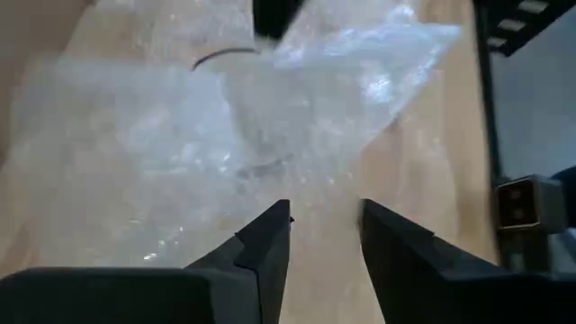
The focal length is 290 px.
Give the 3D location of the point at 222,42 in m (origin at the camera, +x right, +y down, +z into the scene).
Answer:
(-0.076, -0.139, 0.327)

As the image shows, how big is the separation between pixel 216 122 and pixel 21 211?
0.179m

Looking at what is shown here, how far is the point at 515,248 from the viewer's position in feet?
0.888

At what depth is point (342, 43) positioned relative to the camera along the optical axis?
349mm

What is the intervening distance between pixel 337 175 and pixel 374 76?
5.27 inches

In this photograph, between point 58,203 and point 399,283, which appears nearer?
point 399,283

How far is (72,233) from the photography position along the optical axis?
0.242 metres

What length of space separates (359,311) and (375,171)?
132mm

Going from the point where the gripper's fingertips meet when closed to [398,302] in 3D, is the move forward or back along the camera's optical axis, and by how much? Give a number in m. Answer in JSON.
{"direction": "back", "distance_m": 0.037}

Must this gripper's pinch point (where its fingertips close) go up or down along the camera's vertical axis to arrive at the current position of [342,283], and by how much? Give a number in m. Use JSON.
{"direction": "down", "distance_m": 0.084}

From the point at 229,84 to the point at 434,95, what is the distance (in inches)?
9.30

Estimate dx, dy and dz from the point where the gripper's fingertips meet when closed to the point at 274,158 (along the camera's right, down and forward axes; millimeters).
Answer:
(-26, -26, 179)

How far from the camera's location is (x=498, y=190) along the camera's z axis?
0.294 metres

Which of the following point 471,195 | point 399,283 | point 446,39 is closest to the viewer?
point 399,283

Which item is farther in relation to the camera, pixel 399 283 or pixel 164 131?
pixel 164 131

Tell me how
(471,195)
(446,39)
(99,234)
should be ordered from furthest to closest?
1. (446,39)
2. (471,195)
3. (99,234)

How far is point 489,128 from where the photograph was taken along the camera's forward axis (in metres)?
0.336

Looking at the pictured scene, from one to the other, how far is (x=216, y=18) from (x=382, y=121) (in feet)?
0.738

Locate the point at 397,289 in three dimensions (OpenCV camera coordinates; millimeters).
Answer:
(27, 31, 73)

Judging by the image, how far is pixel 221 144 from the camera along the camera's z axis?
11.27 inches

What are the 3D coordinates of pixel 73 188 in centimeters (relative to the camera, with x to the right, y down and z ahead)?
(-19.1, 2.0, 25.4)

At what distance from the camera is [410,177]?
0.986 feet

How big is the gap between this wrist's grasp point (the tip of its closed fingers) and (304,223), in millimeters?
164

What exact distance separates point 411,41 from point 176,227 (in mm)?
348

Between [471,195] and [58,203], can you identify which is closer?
[58,203]

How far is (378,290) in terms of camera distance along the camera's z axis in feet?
0.281

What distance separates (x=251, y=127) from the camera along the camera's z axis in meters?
0.296
